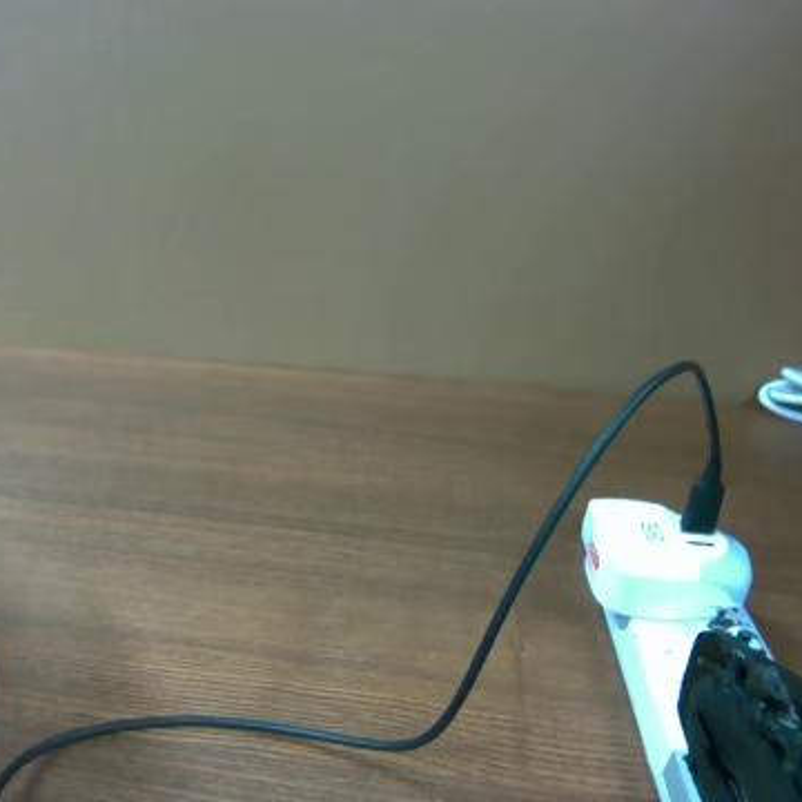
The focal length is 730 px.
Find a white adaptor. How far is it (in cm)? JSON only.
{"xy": [667, 575], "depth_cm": 32.4}
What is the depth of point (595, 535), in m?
0.352
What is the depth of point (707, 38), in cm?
50.4
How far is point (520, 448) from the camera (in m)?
0.526
